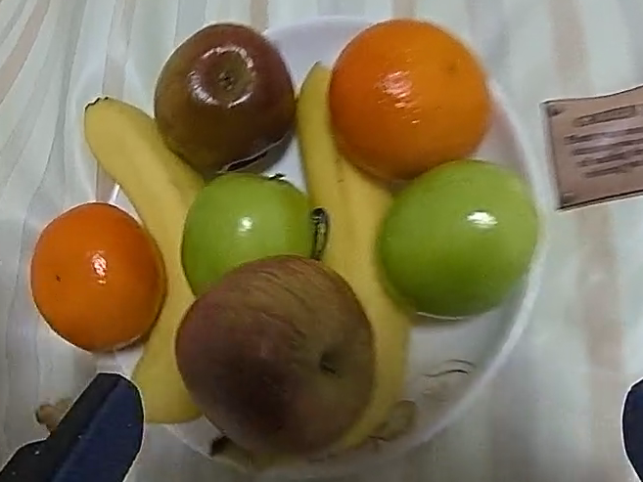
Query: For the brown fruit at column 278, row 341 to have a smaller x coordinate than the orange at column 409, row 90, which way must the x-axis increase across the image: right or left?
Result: right
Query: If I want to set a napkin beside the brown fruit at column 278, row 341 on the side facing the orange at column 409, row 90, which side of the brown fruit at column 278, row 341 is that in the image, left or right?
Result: right
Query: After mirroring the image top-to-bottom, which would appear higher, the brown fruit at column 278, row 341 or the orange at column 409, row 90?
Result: the brown fruit
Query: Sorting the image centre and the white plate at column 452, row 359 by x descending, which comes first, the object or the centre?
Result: the object
